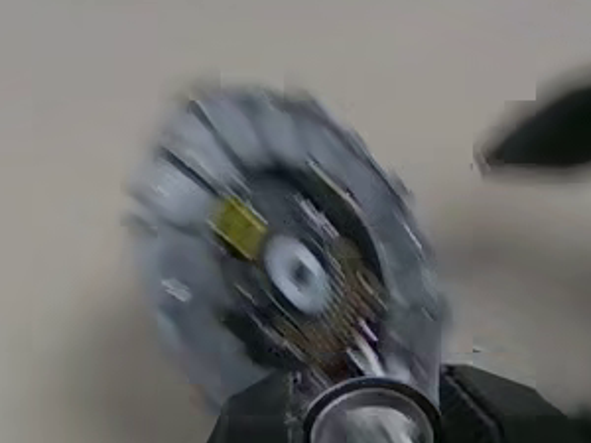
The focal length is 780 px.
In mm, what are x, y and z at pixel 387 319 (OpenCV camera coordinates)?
(21, 23, 180)

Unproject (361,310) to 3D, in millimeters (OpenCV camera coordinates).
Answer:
(15, 21, 177)

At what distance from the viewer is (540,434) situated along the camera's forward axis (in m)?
0.075

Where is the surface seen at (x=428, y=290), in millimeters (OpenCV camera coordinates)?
(32, 17, 189)

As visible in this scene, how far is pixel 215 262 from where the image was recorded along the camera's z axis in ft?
0.531

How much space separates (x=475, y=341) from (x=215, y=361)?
0.103 metres

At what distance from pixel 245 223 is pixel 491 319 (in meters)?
0.105

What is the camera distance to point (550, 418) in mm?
78

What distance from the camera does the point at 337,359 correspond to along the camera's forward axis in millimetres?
169

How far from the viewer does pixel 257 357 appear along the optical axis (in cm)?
16.1

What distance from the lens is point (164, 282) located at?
155 millimetres

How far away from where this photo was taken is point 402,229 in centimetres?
19.0

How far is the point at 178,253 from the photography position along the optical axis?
0.519 ft

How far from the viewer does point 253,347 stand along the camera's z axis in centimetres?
16.1

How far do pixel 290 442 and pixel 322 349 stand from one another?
92 millimetres
